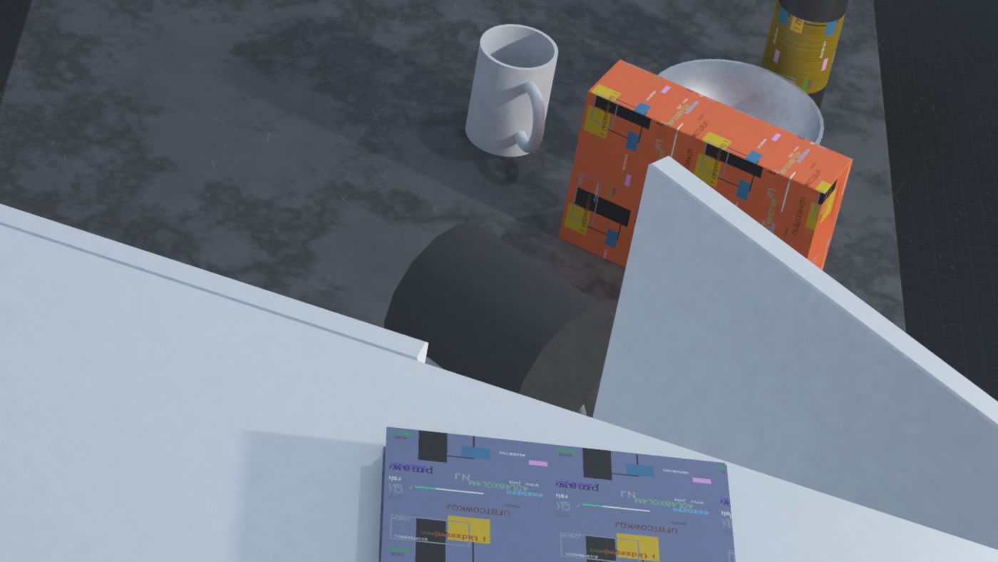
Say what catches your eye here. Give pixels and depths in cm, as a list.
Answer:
- mug (511, 90): 247.4 cm

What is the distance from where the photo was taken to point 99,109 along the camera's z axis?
8.151ft

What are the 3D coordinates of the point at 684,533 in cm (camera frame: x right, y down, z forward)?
(7.7, 10.5, 123.6)

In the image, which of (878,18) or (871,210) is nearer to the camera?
(871,210)

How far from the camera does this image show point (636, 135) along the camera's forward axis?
234.6 centimetres

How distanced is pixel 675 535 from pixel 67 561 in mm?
250

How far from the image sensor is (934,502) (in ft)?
4.554

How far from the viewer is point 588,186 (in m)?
2.396

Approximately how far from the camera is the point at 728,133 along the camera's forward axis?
2328 mm

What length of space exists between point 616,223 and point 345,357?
1.106m

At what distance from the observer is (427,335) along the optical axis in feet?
5.981

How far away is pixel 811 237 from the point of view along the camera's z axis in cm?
231.3

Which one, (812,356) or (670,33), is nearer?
(812,356)

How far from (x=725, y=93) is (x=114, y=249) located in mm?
1285

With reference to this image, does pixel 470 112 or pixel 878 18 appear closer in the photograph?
pixel 470 112

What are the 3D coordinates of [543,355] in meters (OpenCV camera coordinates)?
(0.027, 0.045, 1.789)

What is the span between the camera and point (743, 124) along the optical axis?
234.1 cm

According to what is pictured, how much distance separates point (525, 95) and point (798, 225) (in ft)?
0.949
